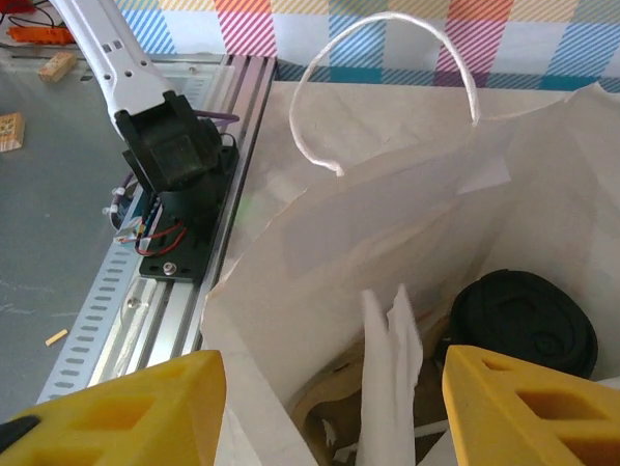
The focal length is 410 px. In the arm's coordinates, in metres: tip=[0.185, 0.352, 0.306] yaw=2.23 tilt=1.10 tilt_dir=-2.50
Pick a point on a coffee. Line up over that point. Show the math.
Coffee: at (524, 321)
Where the gripper would land: below the image
Gap right in the image ≈ 0.127 m
Gap up in the image ≈ 0.072 m
Image right, in the arm's axes = (cos(yaw), sin(yaw)) = (cos(2.23), sin(2.23)) = (-0.612, 0.790)
Image up, in the arm's axes = (-sin(yaw), cos(yaw)) = (-0.790, -0.612)
Move = gap right × image right + gap up × image up = 0.127 × (-0.612, 0.790) + 0.072 × (-0.790, -0.612) = (-0.135, 0.056) m
New position = tip + move = (0.185, 0.352) + (-0.135, 0.056) = (0.050, 0.408) m
Length of the move = √((-0.135)² + 0.056²) = 0.146 m
Lined up before moving (within 0.02 m)? 0.146 ≥ 0.02, so no
